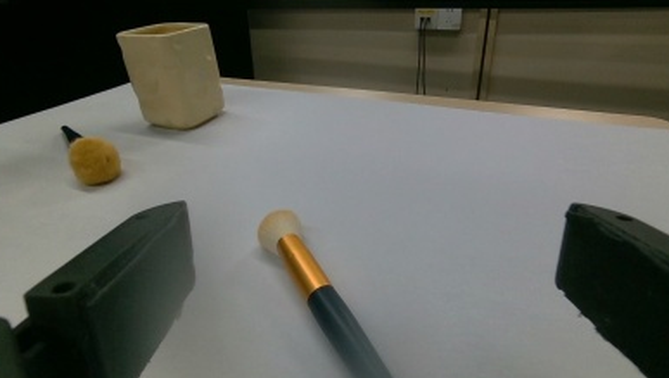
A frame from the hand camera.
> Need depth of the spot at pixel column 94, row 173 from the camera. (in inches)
Roughly 13.1 inches.
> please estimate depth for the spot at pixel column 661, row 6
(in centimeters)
The depth is 86.9 centimeters.
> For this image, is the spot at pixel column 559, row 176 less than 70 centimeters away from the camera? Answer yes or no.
yes
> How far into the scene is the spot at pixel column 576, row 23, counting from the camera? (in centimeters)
Approximately 125.0 centimeters.
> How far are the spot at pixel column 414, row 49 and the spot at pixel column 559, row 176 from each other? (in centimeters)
It comes to 131.9 centimeters.
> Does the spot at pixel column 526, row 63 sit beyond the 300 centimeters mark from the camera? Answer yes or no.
no
